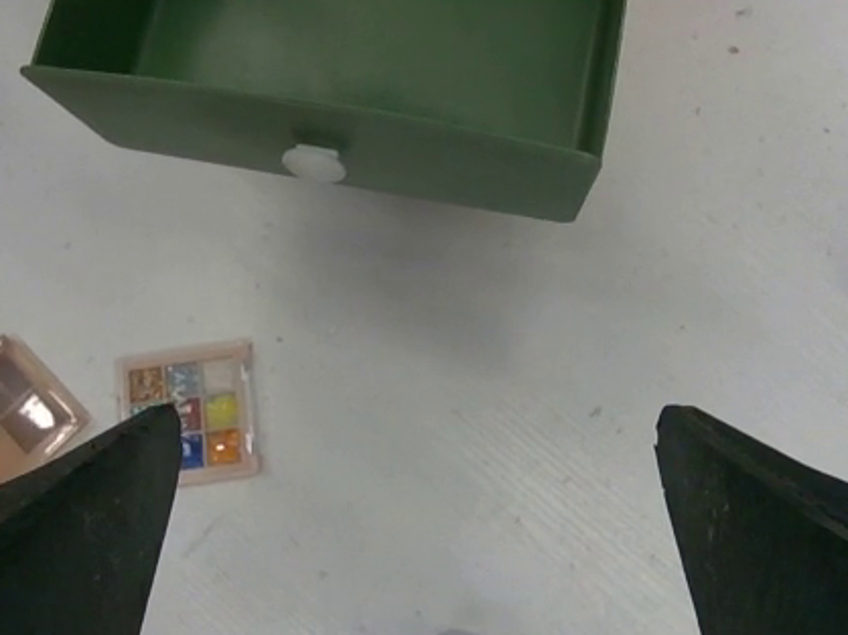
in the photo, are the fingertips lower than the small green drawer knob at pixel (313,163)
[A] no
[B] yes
[B]
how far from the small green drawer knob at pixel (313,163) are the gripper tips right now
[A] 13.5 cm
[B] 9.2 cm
[A]
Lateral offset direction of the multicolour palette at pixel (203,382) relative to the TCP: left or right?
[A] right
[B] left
[B]
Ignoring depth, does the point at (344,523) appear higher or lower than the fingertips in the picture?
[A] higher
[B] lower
[B]
